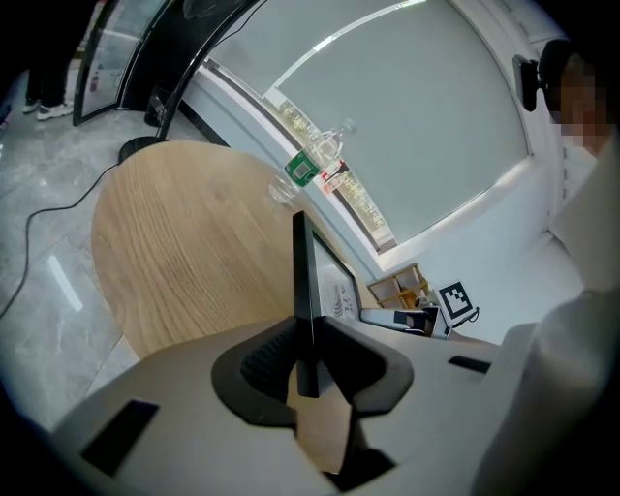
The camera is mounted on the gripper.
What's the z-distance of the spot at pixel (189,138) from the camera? about 31.6 inches
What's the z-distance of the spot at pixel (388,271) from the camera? about 55.3 inches
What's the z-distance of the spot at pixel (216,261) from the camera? about 6.6 inches
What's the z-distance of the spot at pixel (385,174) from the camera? about 42.4 inches
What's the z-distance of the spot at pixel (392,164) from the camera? about 39.9 inches
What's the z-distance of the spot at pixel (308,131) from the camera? about 42.6 inches
